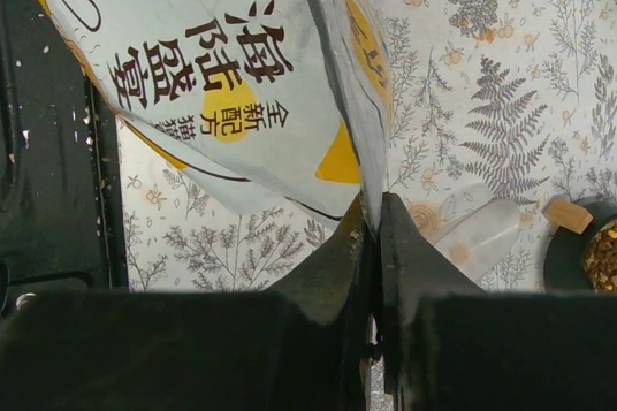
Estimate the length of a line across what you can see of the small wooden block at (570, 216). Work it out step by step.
Physical size ≈ 4.1 cm
Edges: (548, 205), (587, 225)
Apparent size = √((587 - 548)² + (225 - 205)²) = 44 px
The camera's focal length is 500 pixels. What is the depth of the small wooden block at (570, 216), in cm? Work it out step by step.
Distance from the camera = focal length × physical size / apparent size = 500 × 4.1 / 44 = 46.6 cm
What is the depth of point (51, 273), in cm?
34.0
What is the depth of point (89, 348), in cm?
3.1
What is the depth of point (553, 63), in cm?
47.9
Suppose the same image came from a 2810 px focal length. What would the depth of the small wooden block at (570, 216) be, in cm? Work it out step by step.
Distance from the camera = focal length × physical size / apparent size = 2810 × 4.1 / 44 = 261.8 cm
